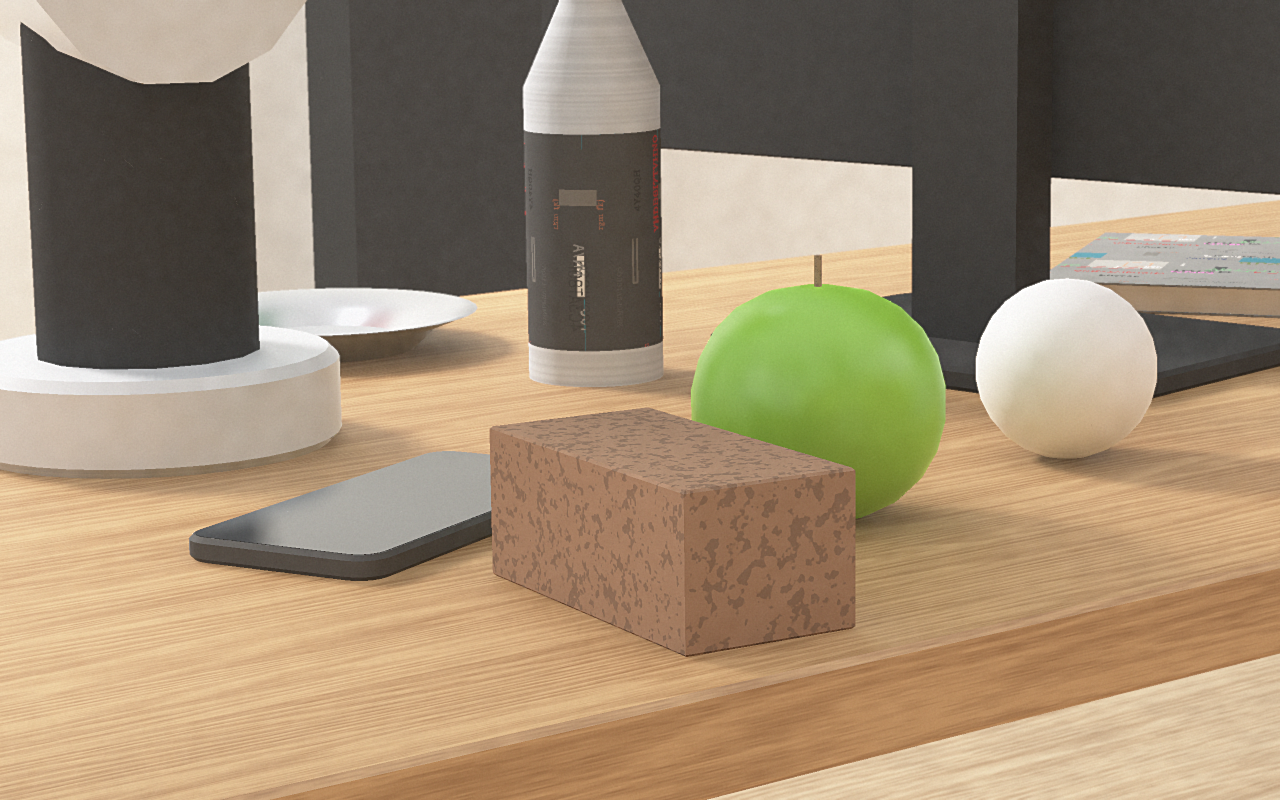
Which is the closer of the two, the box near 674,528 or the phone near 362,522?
box

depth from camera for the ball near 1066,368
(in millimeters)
1017

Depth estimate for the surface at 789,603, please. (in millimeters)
809

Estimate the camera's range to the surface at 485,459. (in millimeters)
1023

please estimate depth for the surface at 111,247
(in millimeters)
1052

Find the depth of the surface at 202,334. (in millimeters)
1065

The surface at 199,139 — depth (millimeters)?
1054

